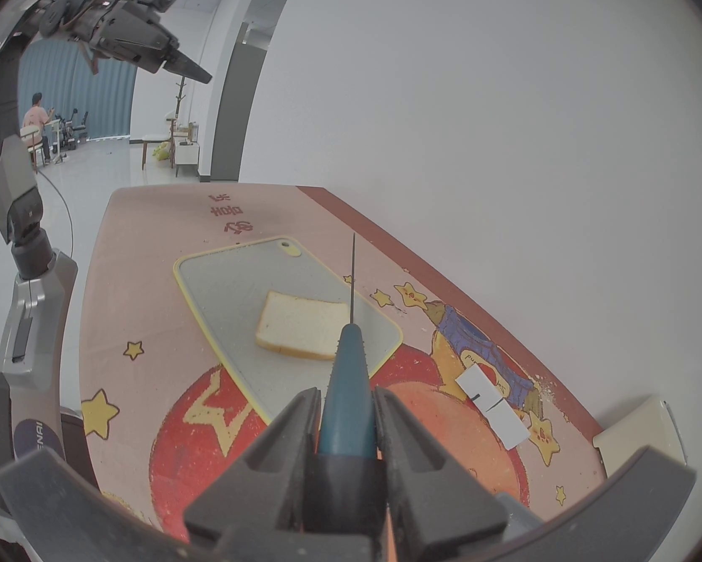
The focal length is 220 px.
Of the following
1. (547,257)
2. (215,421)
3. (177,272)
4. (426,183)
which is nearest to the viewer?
(215,421)

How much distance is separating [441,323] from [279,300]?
0.820 ft

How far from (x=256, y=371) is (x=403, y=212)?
469 mm

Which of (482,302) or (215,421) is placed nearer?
(215,421)

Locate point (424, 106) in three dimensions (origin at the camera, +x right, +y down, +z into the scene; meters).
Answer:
(0.174, -0.405, 0.405)

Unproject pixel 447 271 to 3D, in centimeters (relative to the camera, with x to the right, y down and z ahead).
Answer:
(21.6, -2.1, 46.5)

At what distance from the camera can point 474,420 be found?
207 millimetres

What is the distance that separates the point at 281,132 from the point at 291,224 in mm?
689

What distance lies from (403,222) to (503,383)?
15.78 inches

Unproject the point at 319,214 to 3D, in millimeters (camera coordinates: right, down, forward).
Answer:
(-74, -155, 494)

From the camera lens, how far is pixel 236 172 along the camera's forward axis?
90.22 inches

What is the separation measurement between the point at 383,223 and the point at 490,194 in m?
0.268

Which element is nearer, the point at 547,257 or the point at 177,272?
the point at 177,272

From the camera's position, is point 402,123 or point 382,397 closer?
point 382,397

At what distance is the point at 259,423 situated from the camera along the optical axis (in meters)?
0.144

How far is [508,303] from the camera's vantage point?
38.2 centimetres

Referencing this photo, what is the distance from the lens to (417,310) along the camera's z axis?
336mm

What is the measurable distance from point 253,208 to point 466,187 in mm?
442

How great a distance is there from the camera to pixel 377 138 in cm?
51.2

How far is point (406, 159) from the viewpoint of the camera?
0.473 metres

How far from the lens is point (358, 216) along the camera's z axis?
571 millimetres

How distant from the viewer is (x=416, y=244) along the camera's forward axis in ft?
1.652

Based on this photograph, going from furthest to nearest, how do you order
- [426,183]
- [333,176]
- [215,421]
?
[333,176], [426,183], [215,421]
